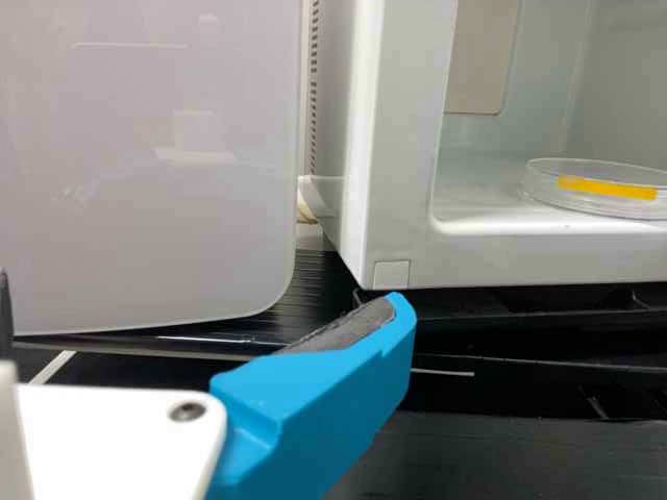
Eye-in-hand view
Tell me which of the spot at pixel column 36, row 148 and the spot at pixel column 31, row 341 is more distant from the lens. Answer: The spot at pixel column 31, row 341.
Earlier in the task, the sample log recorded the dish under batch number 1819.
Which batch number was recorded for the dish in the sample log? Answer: The dish was recorded under batch number 1819.
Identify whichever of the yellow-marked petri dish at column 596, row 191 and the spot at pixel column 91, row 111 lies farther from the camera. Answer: The yellow-marked petri dish at column 596, row 191.
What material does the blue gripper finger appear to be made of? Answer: Plastic, with a grey pad.
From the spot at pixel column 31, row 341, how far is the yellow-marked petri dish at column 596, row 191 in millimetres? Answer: 317 millimetres.
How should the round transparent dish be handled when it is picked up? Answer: Gently, by its sides, keeping it level.
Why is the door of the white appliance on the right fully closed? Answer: It is not closed; the appliance is open.
